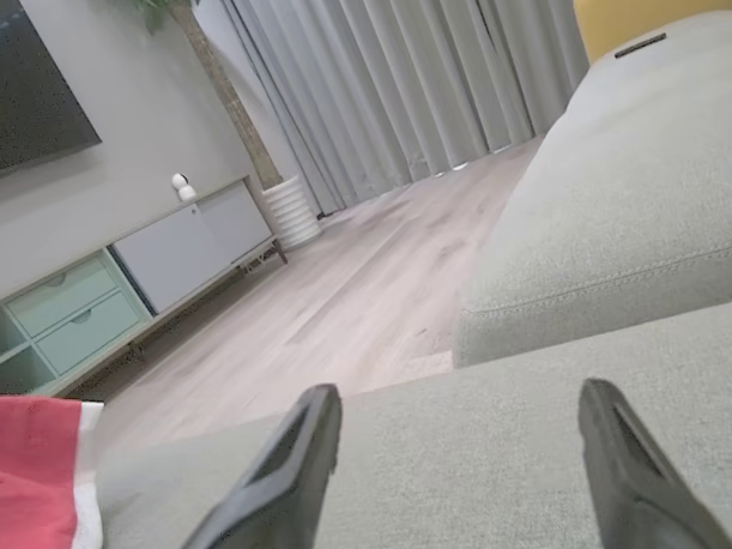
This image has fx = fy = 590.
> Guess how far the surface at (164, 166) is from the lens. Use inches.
129.1 in.
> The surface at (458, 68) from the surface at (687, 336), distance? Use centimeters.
361.6 cm.
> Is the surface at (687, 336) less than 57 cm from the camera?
Yes.
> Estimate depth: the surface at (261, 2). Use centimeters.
394.7 cm.
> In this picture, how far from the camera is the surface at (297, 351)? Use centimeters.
180.6 cm.
